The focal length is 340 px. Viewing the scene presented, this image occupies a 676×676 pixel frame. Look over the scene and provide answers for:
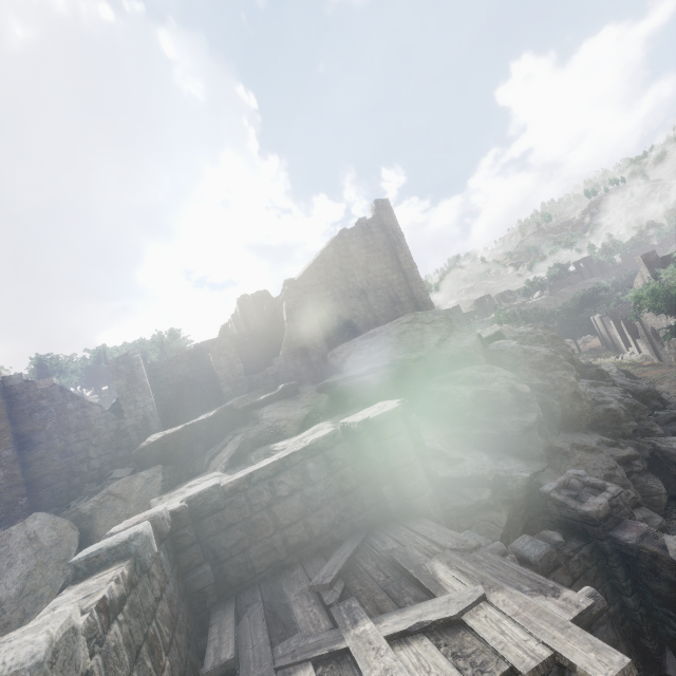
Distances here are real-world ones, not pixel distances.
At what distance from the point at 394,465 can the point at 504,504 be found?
670cm

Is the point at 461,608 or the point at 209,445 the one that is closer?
the point at 461,608

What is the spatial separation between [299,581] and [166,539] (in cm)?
225

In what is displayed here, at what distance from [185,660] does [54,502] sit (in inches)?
584

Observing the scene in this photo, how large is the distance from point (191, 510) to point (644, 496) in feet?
58.0

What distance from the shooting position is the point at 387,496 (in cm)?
679

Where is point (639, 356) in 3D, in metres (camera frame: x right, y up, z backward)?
(40.48, -2.48, -45.38)

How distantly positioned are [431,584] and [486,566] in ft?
2.66

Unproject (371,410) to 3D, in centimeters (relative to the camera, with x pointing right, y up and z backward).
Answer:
(76, -166, -777)

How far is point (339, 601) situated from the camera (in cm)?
466

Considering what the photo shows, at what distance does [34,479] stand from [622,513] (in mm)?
21108

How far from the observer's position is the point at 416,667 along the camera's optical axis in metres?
3.33

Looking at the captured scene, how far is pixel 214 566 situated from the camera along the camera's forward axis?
5852mm

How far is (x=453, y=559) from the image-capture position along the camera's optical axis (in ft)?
15.9

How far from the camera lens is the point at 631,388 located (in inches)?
1054

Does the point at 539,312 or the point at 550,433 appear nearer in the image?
the point at 550,433

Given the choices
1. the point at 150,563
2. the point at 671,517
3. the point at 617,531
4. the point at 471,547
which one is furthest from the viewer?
the point at 671,517

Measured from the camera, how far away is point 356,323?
2289 centimetres

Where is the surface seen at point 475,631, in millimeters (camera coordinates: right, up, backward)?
(1432, -3045, -3512)

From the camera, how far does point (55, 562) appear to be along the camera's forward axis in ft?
33.2

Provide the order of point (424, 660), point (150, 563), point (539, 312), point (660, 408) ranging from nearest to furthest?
point (424, 660), point (150, 563), point (660, 408), point (539, 312)

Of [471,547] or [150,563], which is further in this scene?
[471,547]

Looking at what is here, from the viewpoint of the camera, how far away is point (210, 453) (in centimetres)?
1348
